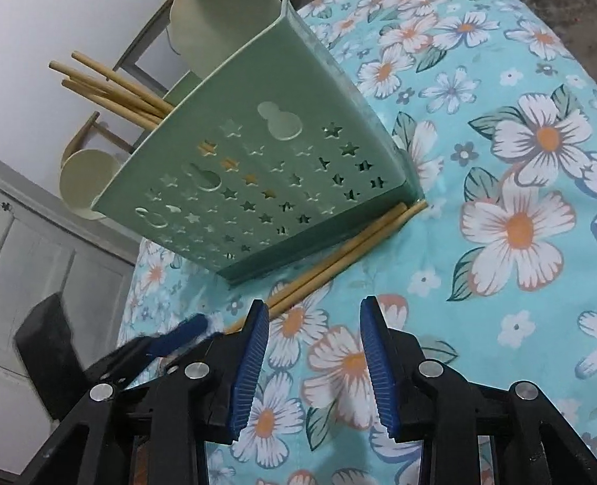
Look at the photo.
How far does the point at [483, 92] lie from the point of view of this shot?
18.1 cm

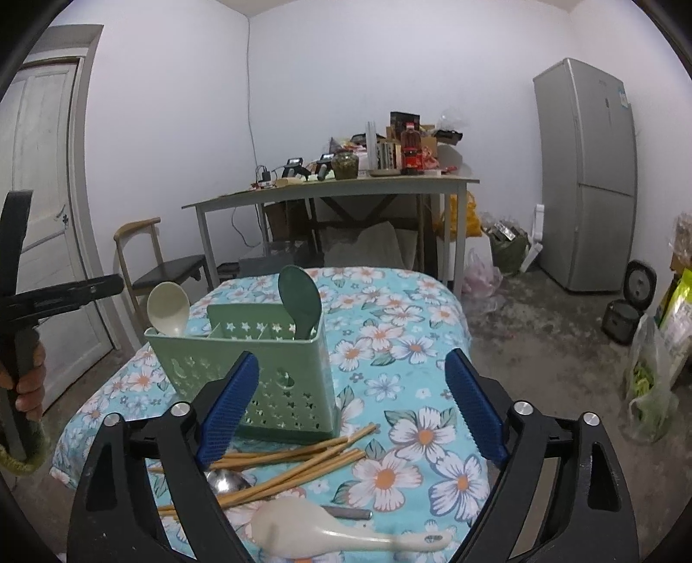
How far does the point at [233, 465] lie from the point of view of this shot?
20.7 cm

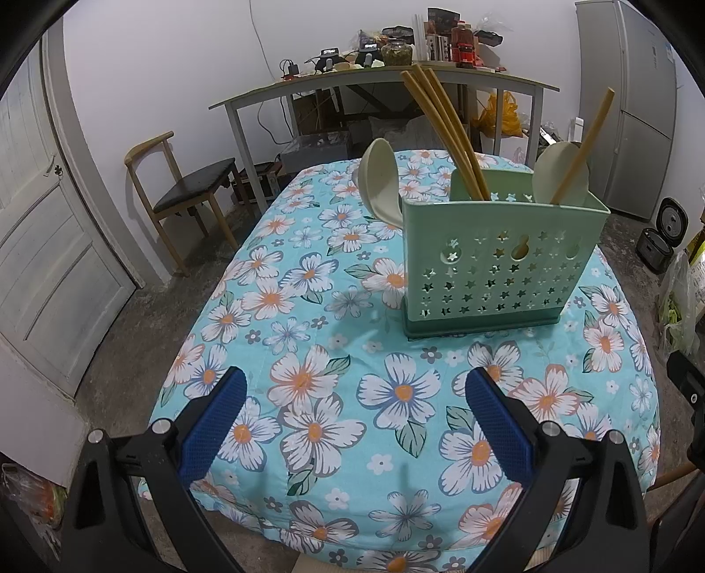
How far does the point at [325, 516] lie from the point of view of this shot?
15.6 cm

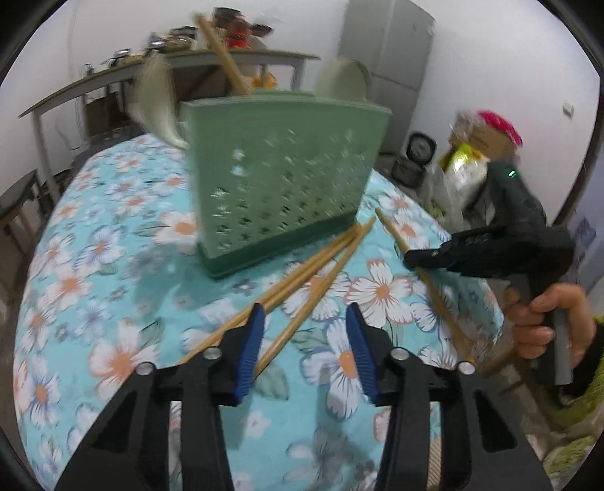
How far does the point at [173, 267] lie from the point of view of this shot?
19.2 cm

